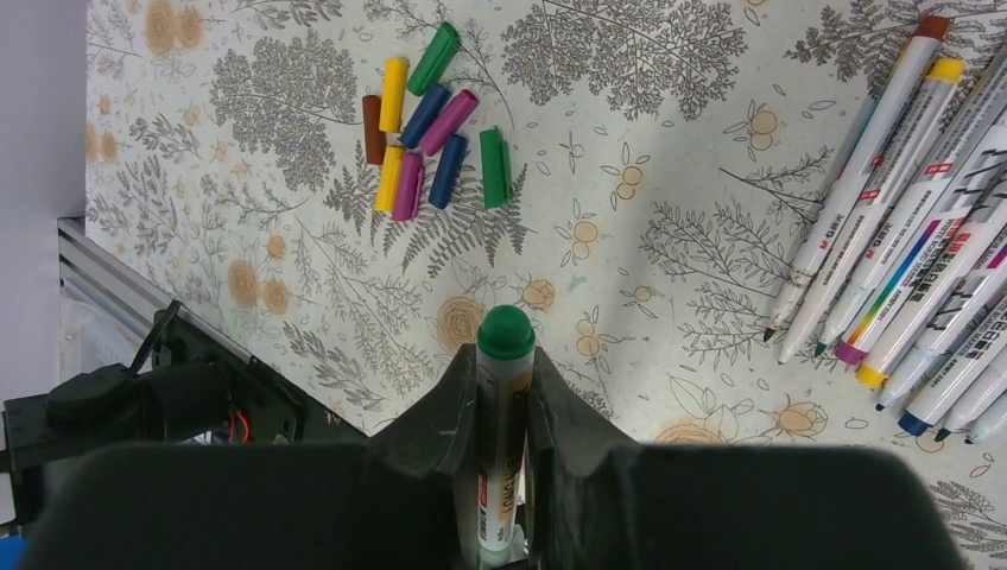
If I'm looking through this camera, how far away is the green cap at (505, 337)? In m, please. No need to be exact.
roughly 0.11 meters
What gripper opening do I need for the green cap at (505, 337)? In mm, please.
roughly 13 millimeters
